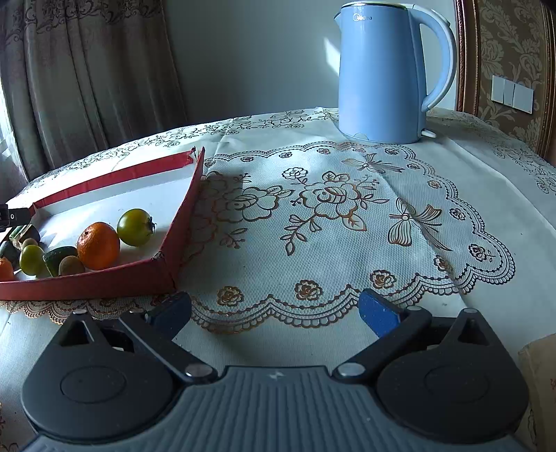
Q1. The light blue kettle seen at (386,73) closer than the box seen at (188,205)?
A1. nope

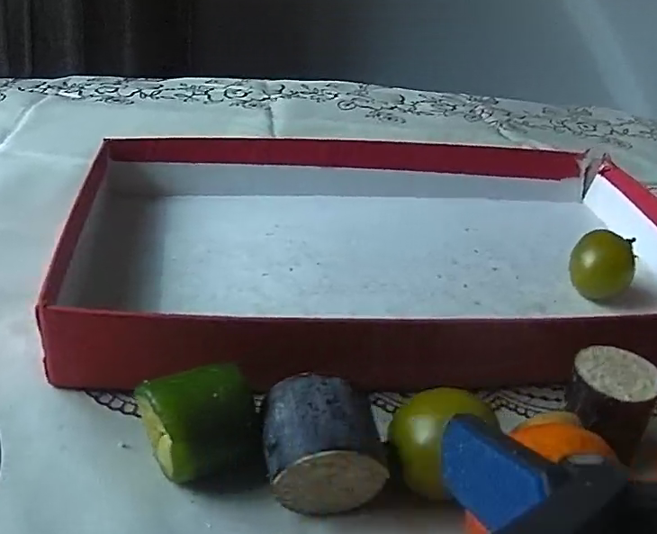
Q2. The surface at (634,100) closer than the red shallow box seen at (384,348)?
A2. nope

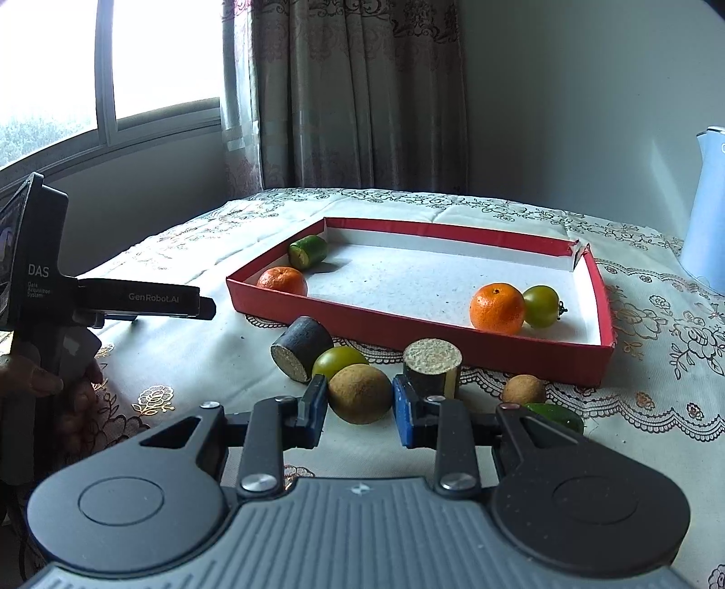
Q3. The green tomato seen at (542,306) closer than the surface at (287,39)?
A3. yep

